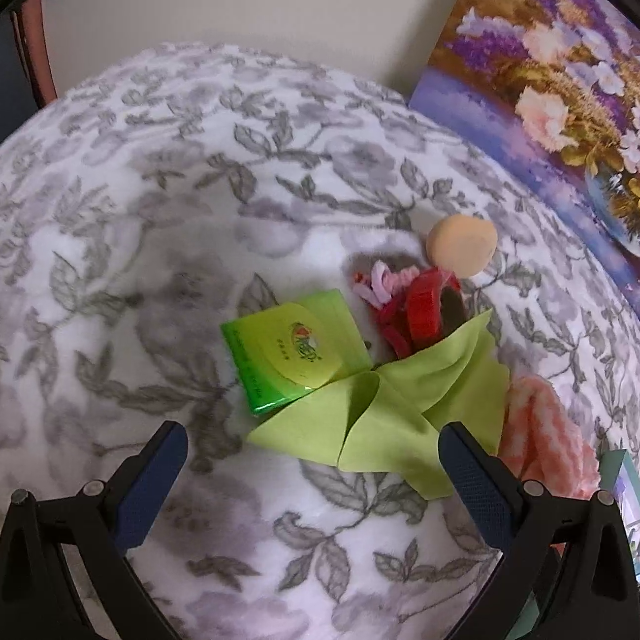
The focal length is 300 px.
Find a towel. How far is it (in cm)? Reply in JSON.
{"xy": [539, 433], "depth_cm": 13.3}
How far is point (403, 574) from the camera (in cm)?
13.0
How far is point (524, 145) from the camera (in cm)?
23.3
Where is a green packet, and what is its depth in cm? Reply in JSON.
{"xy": [293, 355], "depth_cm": 13.8}
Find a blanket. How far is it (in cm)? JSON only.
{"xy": [115, 246], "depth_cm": 16.6}
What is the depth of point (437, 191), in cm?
22.7
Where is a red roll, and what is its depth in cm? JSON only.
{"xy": [426, 303], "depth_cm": 14.6}
